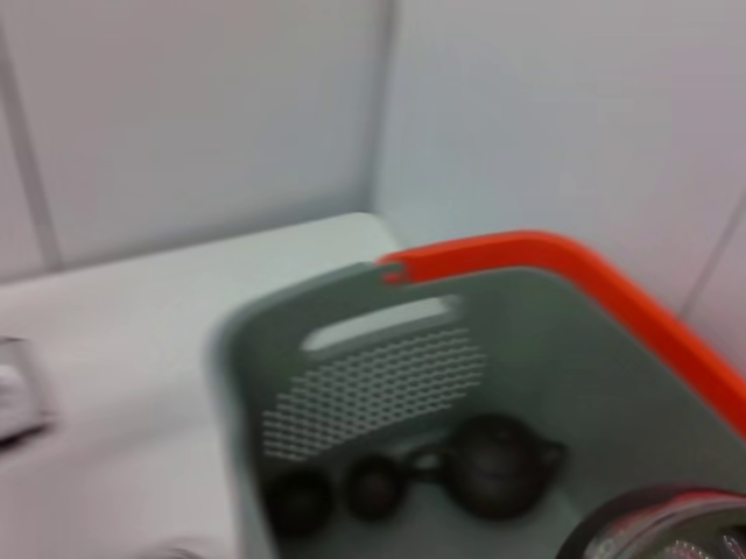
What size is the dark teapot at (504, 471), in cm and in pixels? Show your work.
Real size ≈ 7.8 cm
Edge pixels: (446, 440), (544, 493)
Size in pixels = √((544 - 446)² + (493 - 440)²) = 111 px
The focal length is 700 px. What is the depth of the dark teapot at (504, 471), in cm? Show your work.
Distance from the camera = focal length × real size / size in pixels = 700 × 7.8 / 111 = 49.2 cm
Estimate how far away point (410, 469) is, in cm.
52.9
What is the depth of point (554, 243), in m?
0.454
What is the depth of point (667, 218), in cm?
44.6
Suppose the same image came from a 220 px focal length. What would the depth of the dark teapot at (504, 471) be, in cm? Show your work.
Distance from the camera = focal length × real size / size in pixels = 220 × 7.8 / 111 = 15.5 cm
